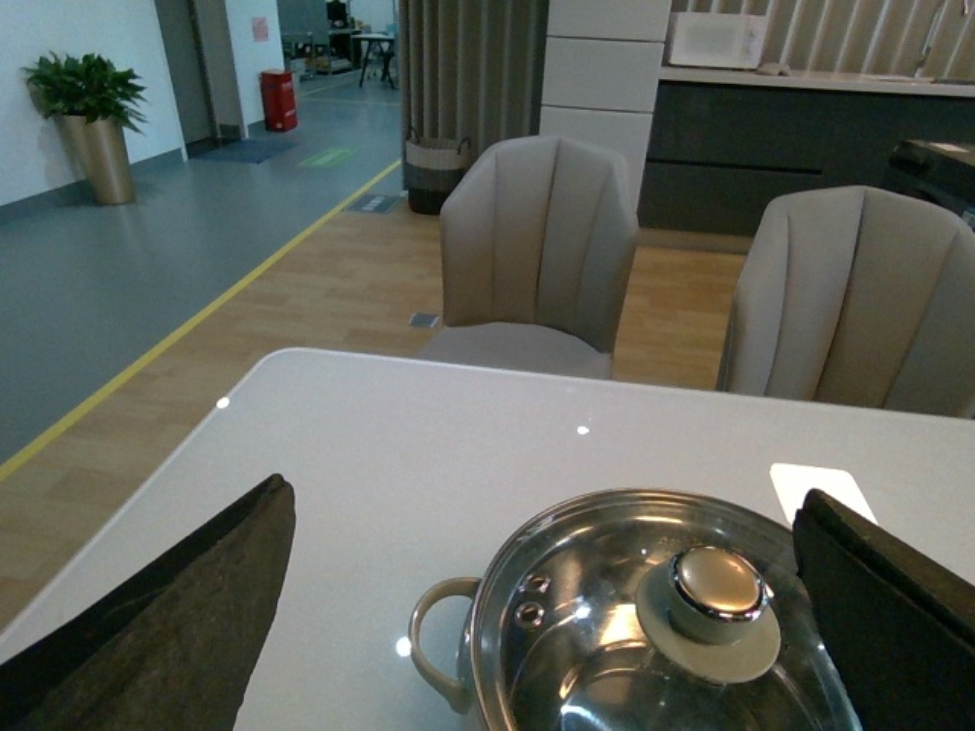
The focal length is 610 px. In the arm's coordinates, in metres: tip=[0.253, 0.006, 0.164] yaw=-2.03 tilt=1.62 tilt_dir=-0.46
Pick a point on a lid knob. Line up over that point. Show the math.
Lid knob: pixel (716, 590)
Going straight down, the gripper lands: below the picture
Error right in the picture ≈ 0.103 m
Error up in the picture ≈ 0.122 m
Picture right, in the arm's axes = (cos(yaw), sin(yaw)) = (cos(-2.03), sin(-2.03)) = (-0.443, -0.896)
Picture up, in the arm's axes = (-sin(yaw), cos(yaw)) = (0.896, -0.443)
Move = error right * picture right + error up * picture up = 0.103 * (-0.443, -0.896) + 0.122 * (0.896, -0.443) = (0.064, -0.146) m
Goal = tip + move = (0.253, 0.006) + (0.064, -0.146) = (0.317, -0.140) m
Length of the move = sqrt(0.064^2 + (-0.146)^2) = 0.159 m
Already lined up (within 0.02 m)? 0.159 >= 0.02, so no
